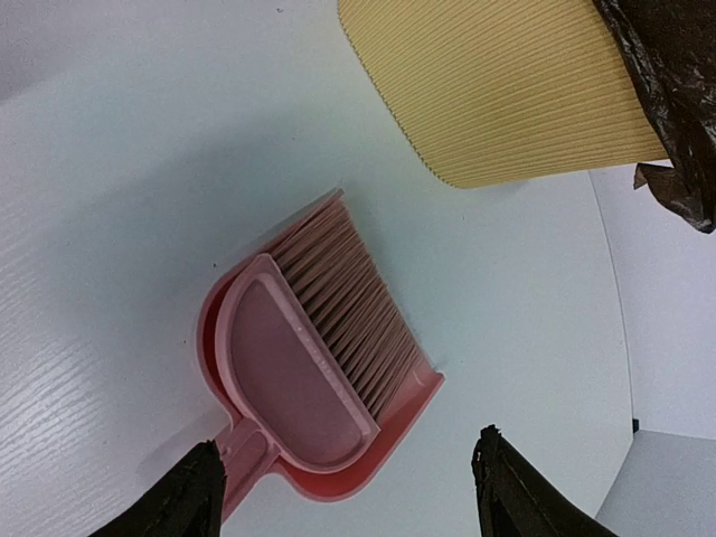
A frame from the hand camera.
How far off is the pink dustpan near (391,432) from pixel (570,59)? around 22.3 cm
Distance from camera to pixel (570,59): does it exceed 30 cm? no
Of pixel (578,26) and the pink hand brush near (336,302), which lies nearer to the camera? pixel (578,26)
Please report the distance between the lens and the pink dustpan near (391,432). around 21.5 cm
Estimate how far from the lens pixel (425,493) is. around 25.3 cm
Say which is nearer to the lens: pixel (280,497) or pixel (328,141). pixel (280,497)
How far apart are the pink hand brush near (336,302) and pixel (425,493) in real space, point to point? around 17.0 cm
